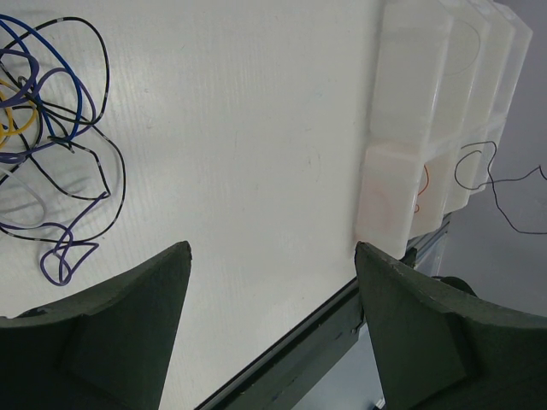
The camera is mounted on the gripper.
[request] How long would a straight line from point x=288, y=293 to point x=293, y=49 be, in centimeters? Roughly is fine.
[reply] 27
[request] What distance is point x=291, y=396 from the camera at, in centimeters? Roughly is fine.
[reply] 51
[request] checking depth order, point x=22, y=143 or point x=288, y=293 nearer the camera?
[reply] point x=22, y=143
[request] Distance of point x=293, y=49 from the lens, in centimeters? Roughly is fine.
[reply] 30
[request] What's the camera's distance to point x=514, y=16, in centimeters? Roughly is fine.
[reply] 52
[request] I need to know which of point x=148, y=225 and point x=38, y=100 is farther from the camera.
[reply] point x=148, y=225
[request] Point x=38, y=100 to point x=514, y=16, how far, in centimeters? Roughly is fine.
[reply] 66
